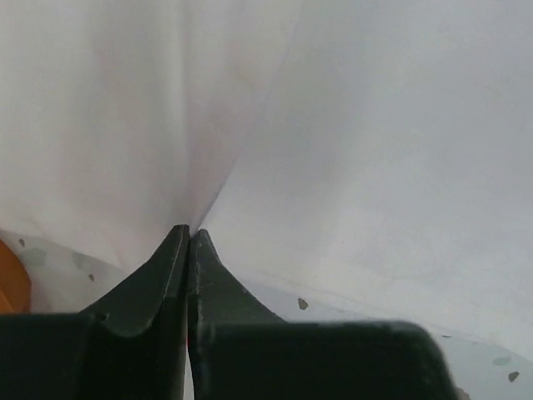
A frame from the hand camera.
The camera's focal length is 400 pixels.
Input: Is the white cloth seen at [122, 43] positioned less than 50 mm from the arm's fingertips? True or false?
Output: false
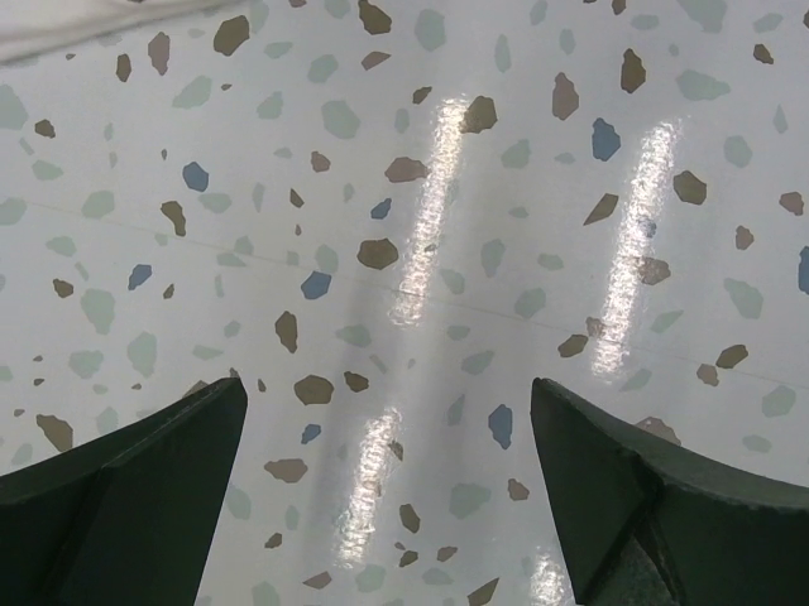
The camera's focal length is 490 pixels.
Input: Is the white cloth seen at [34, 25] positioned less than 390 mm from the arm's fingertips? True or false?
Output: true
